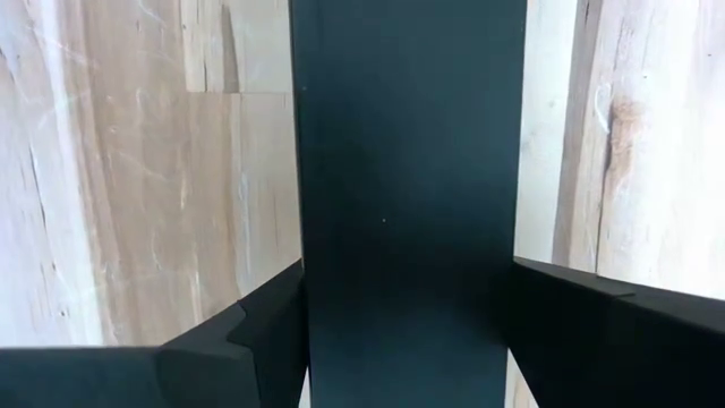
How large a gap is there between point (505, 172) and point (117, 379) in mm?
78

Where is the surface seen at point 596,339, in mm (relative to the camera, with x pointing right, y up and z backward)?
(40, -22, -62)

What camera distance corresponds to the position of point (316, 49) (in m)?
0.077

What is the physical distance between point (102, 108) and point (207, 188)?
0.143 ft

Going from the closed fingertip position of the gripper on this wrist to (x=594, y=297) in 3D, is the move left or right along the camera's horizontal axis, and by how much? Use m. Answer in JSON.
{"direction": "right", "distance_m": 0.031}

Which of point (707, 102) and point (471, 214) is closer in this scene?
point (471, 214)

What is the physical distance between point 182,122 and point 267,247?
52 mm

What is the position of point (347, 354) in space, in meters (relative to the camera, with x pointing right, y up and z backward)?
(-0.004, -0.034, -0.085)

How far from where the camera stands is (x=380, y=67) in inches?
3.08

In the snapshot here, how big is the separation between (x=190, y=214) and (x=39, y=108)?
6.0 centimetres

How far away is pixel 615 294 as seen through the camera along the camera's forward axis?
0.208ft

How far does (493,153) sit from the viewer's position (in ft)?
0.271

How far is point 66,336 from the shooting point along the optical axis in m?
0.137

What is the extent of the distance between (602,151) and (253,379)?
14.0 cm

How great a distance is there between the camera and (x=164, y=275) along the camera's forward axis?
135 mm

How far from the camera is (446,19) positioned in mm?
77

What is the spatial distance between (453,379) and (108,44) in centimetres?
14.6

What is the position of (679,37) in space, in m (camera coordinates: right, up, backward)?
(0.113, 0.061, -0.130)

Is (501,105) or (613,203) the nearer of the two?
(501,105)

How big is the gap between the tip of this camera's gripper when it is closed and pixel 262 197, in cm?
5.7

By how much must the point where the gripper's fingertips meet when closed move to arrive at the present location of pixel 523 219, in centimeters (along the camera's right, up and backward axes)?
(5.0, 1.4, -3.0)

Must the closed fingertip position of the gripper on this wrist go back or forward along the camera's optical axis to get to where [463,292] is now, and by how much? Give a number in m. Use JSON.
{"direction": "back", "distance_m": 0.024}

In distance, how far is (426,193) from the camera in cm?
8.2

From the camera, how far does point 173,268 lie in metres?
0.135

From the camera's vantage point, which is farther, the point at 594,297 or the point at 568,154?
the point at 568,154
